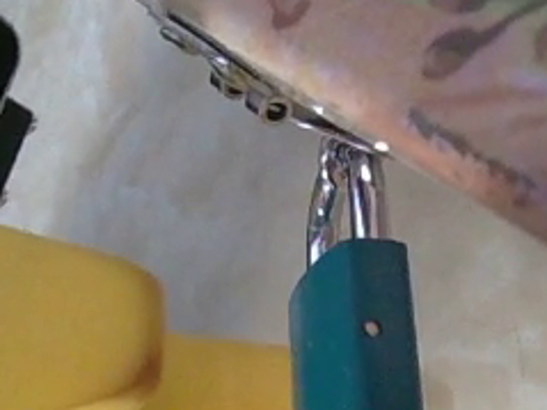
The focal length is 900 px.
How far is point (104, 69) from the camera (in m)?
0.34
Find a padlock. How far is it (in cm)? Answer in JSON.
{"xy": [355, 372], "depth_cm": 8.9}
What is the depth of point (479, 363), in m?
0.16
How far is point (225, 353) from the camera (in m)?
0.14
